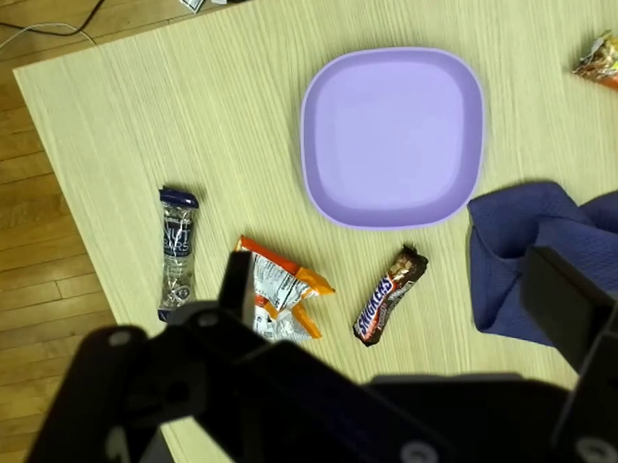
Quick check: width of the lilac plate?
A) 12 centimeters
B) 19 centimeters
B
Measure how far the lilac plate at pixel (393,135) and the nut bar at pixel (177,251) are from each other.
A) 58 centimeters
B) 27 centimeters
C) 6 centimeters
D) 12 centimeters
B
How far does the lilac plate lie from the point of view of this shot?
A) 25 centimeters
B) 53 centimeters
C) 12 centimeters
B
